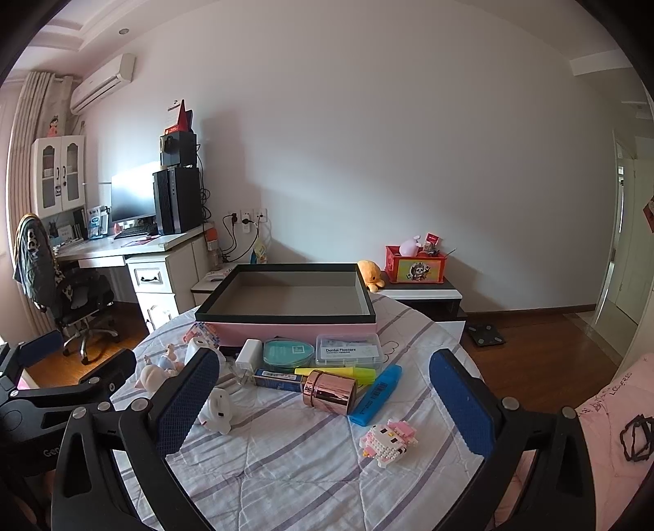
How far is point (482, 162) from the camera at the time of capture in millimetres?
1276

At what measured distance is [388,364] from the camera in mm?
334

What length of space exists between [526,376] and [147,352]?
5.739 feet

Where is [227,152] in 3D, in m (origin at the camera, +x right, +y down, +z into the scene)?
(-0.584, -0.790, 1.343)

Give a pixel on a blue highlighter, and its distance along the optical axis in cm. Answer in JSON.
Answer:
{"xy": [376, 394], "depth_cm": 27.1}

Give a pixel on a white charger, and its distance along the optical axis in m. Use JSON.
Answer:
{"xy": [248, 355], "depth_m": 0.309}

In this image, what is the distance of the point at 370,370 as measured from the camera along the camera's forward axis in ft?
0.99

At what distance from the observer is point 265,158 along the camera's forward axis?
1.36 m

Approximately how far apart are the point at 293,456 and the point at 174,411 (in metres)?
0.19

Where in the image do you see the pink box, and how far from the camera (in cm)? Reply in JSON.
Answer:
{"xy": [294, 329], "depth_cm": 35.9}

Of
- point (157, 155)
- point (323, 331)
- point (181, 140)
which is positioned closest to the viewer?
point (323, 331)

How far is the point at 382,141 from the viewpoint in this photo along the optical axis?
1.29 metres

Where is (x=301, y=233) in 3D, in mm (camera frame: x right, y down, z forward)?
(-126, -283, 1515)

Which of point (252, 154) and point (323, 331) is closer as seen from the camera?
point (323, 331)

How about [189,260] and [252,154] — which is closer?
[189,260]

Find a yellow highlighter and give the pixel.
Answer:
[358, 374]

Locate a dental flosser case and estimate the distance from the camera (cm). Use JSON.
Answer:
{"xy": [350, 351], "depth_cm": 32.3}

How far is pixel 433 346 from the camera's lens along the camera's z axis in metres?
0.36

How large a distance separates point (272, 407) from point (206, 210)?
1521mm

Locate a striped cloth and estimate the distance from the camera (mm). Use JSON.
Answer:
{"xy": [294, 461], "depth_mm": 199}

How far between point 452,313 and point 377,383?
46.39 inches

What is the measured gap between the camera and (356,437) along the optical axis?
0.23 meters

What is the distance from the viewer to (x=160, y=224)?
117.1cm
